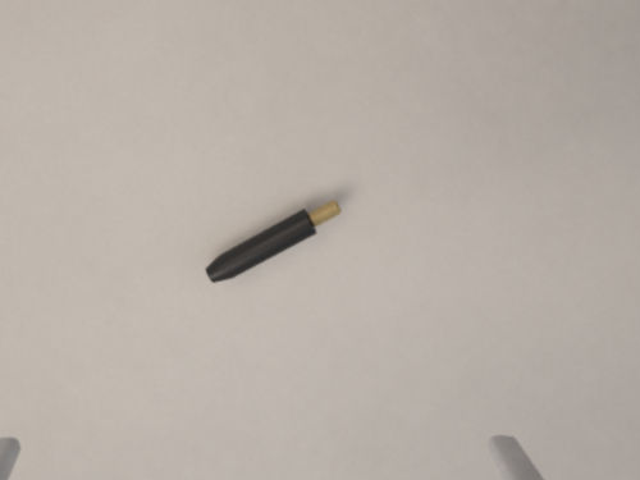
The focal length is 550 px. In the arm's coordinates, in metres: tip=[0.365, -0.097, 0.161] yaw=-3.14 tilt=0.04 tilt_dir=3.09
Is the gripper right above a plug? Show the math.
Plug: pixel (270, 242)
Where the gripper would land: (241, 237)
Error right in the image ~ 0.010 m
Error up in the image ~ 0.002 m
Image right, in the arm's axes = (cos(yaw), sin(yaw)) = (cos(-3.14), sin(-3.14)) = (-1.000, -0.002)
Image up, in the arm's axes = (-sin(yaw), cos(yaw)) = (0.002, -1.000)
Move = error right * image right + error up * image up = 0.010 * (-1.000, -0.002) + 0.002 * (0.002, -1.000) = (-0.010, -0.002) m
Target = tip + move = (0.365, -0.097) + (-0.010, -0.002) = (0.355, -0.099) m
Length of the move = sqrt((-0.010)**2 + (-0.002)**2) = 0.010 m
Lined up (within 0.02 m)? 0.010 < 0.02, so yes
